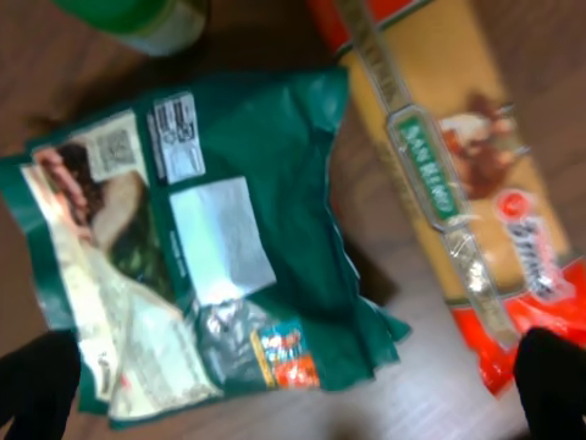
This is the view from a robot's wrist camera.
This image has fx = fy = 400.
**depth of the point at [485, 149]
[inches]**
9.1 inches

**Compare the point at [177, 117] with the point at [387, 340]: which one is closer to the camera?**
The point at [177, 117]

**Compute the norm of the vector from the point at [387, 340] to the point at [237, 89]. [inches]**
6.7 inches

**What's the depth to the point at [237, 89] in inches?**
8.3 inches

